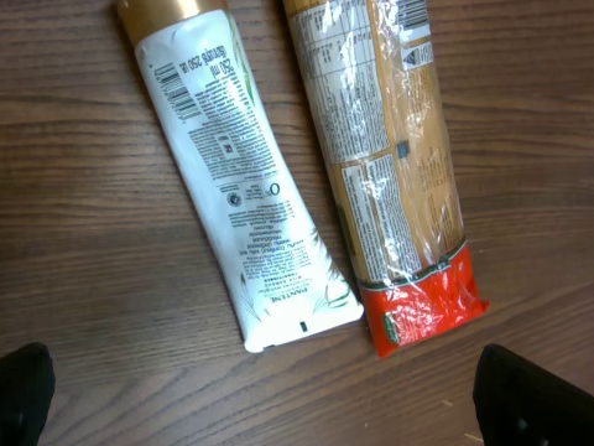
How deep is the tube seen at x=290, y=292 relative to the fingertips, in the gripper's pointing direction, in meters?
0.114 meters.
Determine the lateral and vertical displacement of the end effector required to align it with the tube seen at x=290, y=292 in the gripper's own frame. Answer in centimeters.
Right 1.8 centimeters, then down 6.0 centimeters.
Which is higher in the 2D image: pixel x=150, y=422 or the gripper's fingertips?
The gripper's fingertips.
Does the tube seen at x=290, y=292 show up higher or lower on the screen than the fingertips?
Higher.
